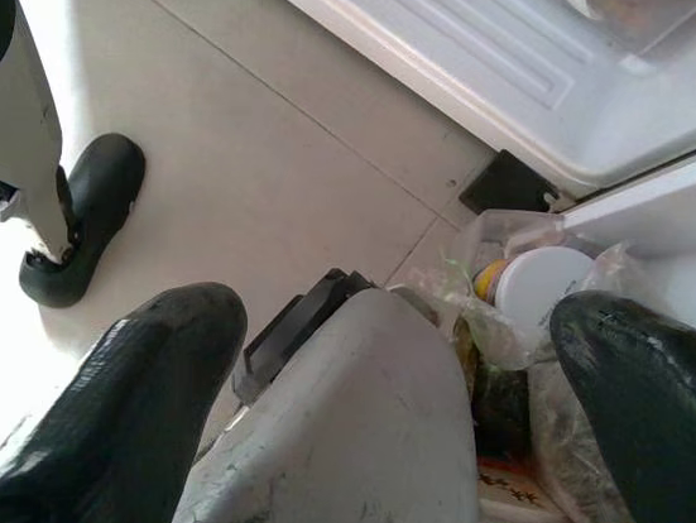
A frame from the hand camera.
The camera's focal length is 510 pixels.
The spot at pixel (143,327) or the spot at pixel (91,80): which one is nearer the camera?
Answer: the spot at pixel (143,327)
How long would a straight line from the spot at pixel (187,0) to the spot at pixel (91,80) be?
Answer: 0.137 m
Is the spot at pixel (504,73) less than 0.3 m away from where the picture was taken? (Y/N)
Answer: N
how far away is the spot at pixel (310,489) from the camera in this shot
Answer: 0.096 m
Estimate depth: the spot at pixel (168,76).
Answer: 0.554 m
